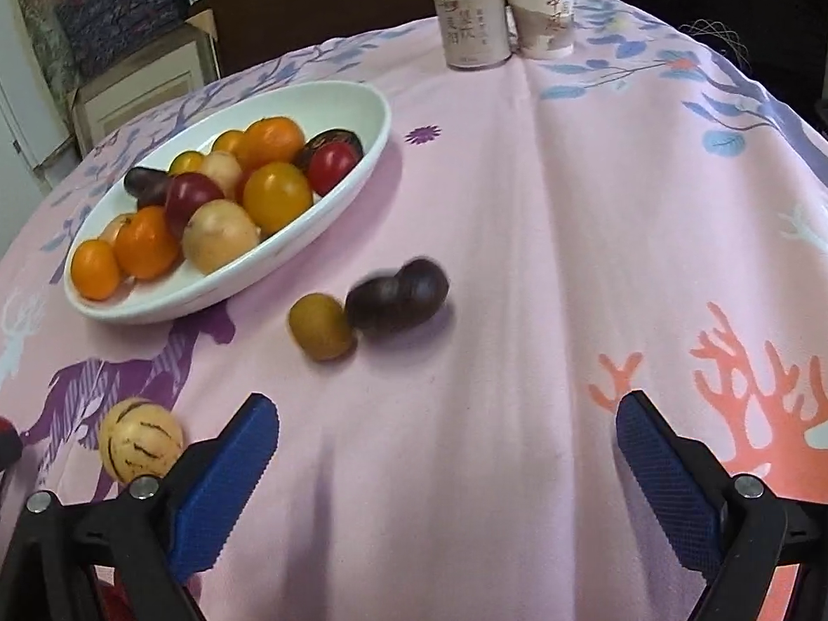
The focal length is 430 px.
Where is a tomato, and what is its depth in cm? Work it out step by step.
Position in the image: (335, 159)
Edges: (309, 184), (349, 144)
Size in the image = √((349 - 309)² + (184 - 144)²) = 57 px
True size ≈ 3.0 cm
Distance = focal length × true size / size in the image = 430 × 3.0 / 57 = 22.6 cm
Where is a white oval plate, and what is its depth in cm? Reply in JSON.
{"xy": [319, 106], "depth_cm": 31.6}
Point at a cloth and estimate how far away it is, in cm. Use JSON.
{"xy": [448, 533], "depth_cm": 11.6}
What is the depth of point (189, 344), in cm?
19.0
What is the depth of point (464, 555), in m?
0.109
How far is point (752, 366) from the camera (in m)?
0.128
